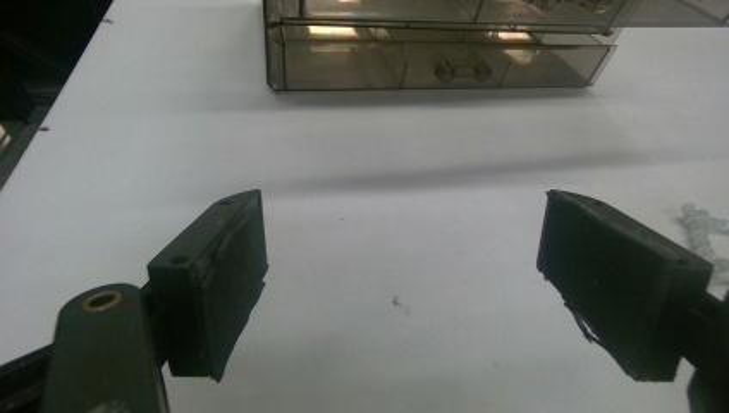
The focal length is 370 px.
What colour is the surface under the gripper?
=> The surface is white, looking slightly greyish in the dim light.
I'm trying to figure out how much farther back the spot at (459, 66) is than the surface at (181, 109). Any idea (mm)? A rough figure will do. Just the number.
=> 32
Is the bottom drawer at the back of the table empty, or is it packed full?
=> It looks mostly empty
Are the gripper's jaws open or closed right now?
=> Open
